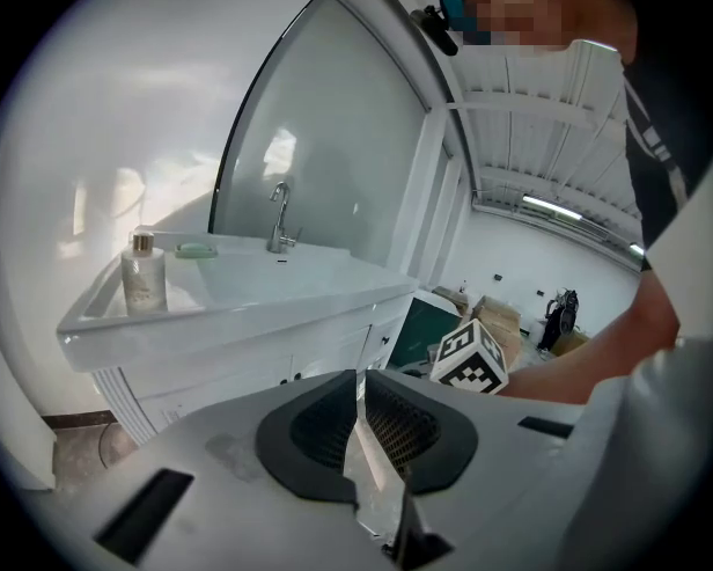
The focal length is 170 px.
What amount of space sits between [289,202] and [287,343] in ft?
2.403

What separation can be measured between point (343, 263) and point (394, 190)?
1.067 metres

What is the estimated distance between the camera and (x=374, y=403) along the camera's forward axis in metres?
0.091

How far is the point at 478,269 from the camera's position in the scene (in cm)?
377.4

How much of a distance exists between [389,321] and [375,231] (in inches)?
38.37

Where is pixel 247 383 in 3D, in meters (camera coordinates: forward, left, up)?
(0.263, 0.199, -0.180)

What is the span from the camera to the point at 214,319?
16.5 cm

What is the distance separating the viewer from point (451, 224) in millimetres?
3062

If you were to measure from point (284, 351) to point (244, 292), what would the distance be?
138mm

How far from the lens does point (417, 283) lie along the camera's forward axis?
771mm

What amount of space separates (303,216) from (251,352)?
792 millimetres

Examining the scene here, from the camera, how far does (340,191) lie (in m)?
1.000

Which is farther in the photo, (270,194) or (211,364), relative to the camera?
(270,194)

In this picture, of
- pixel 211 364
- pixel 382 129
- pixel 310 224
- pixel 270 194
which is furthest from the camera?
pixel 382 129

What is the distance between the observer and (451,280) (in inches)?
155.26

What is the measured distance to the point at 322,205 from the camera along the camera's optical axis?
0.936 m

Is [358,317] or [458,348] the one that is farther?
[358,317]

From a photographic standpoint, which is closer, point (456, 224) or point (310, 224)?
point (310, 224)

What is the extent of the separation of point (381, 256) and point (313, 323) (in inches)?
55.00

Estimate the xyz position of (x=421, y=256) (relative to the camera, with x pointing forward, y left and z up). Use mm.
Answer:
(2572, -1003, 445)

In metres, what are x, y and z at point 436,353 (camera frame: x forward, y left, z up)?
(0.205, -0.104, -0.088)

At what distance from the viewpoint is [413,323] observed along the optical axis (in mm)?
1115

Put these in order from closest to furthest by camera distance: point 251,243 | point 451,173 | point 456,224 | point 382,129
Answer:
point 251,243 < point 382,129 < point 451,173 < point 456,224
